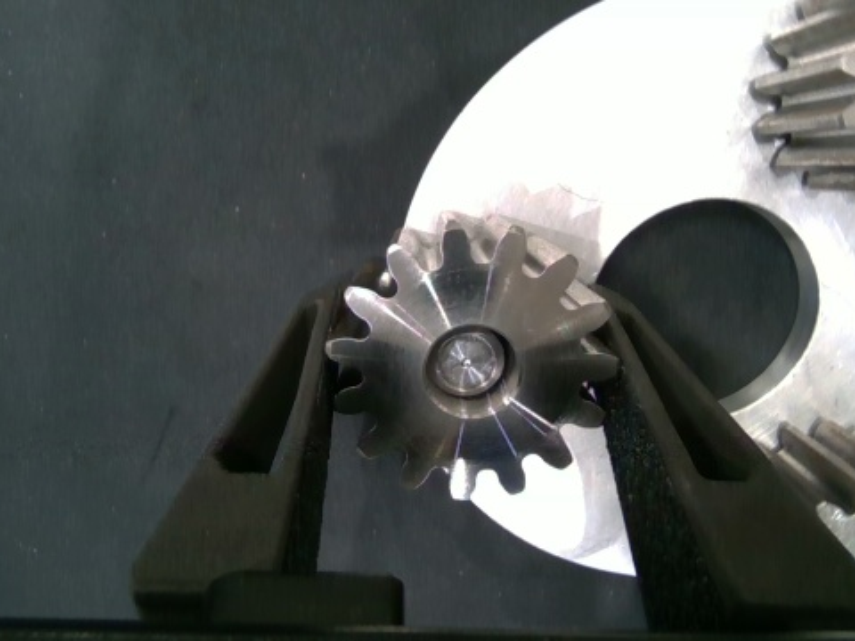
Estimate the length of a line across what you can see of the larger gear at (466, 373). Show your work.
Physical size ≈ 4.5 cm
Edges: (431, 472), (520, 228)
Size in the image = √((520 − 431)² + (472 − 228)²) = 260 px
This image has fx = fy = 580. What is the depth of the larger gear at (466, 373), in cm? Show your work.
Distance = focal length × physical size ÷ size in the image = 580 × 4.5 ÷ 260 = 10.0 cm
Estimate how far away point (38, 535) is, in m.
0.150
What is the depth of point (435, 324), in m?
0.097
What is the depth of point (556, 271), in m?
0.096
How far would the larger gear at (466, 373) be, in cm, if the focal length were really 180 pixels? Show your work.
Distance = focal length × physical size ÷ size in the image = 180 × 4.5 ÷ 260 = 3.1 cm
